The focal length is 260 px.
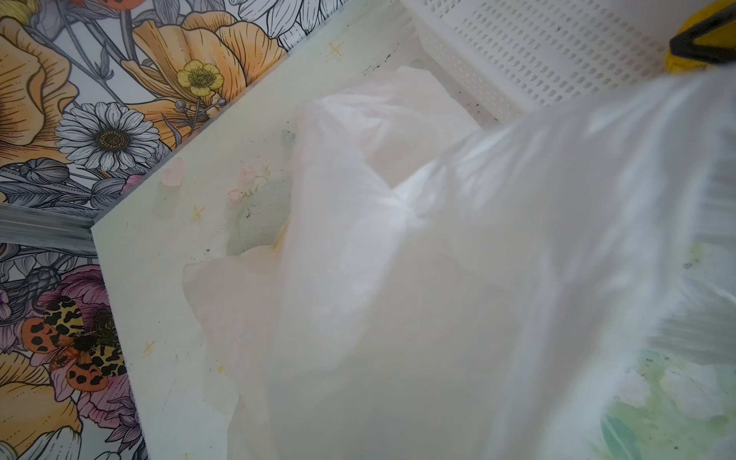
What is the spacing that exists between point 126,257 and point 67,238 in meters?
0.14

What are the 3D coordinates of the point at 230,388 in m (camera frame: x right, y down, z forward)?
(-0.169, 0.207, 0.343)

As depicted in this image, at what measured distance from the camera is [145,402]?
14.52 inches

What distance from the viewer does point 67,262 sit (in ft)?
1.49

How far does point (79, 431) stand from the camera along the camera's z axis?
0.35 m

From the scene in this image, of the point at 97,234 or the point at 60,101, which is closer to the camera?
the point at 60,101

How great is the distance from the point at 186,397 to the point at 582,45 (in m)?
0.67

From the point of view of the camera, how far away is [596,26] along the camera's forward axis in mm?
313

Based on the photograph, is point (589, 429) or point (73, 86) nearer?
point (589, 429)

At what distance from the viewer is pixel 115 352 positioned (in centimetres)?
43.7

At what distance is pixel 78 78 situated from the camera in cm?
33.6

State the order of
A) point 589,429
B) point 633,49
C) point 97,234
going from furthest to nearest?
point 97,234, point 633,49, point 589,429

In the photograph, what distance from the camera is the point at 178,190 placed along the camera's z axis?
43.6 cm

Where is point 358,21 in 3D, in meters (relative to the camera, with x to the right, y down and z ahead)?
(0.000, -0.299, 0.413)

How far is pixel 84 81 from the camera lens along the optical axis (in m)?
0.34

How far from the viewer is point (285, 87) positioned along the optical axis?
42.3cm

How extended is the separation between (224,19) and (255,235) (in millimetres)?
295

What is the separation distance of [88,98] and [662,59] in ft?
2.35

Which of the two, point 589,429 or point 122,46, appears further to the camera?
point 122,46

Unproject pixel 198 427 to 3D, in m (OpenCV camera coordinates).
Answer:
(-0.212, 0.256, 0.343)

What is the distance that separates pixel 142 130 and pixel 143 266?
0.689ft

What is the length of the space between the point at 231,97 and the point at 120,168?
0.744 feet

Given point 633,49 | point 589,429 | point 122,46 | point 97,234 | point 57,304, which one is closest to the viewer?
point 589,429
